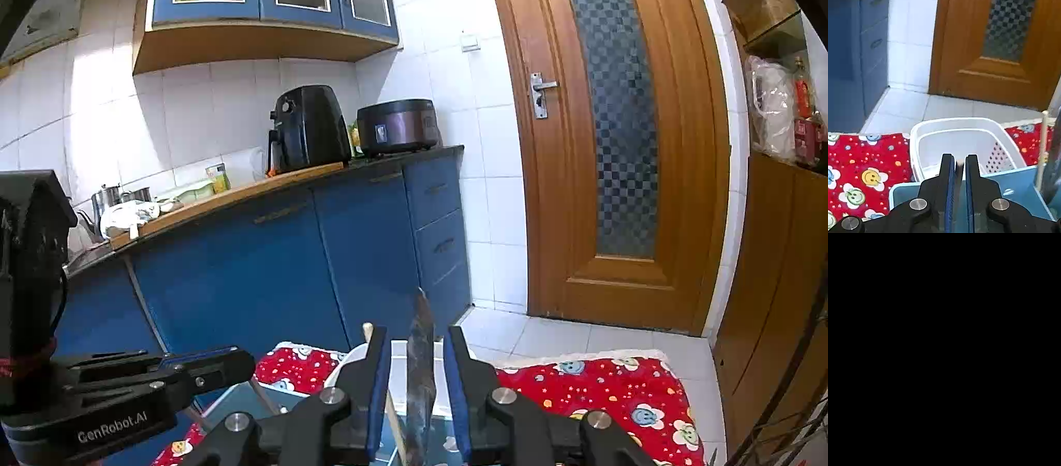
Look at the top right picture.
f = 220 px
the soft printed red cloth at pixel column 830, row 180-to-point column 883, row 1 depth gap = 79 centimeters
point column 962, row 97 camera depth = 153 centimeters
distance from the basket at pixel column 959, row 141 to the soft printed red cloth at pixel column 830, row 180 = 21 centimeters
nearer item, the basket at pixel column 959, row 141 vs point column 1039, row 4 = The basket at pixel column 959, row 141
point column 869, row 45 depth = 106 centimeters
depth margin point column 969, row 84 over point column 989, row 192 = 136 centimeters
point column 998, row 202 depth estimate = 8 centimeters
